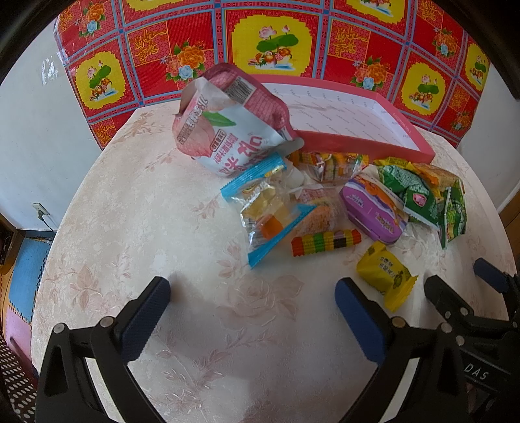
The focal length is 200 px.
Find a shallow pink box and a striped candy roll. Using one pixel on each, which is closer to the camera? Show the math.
Shallow pink box: pixel (357, 143), depth ≈ 15.2 cm
Striped candy roll: pixel (325, 242), depth ≈ 11.8 cm
Comparison: 11.8 < 15.2
Closer: striped candy roll
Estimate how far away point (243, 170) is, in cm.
13.4
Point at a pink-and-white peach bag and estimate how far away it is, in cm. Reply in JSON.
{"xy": [227, 130], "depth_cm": 10.1}
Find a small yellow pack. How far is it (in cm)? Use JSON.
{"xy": [384, 275], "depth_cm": 9.7}
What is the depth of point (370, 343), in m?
0.060
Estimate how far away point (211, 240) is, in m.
0.128
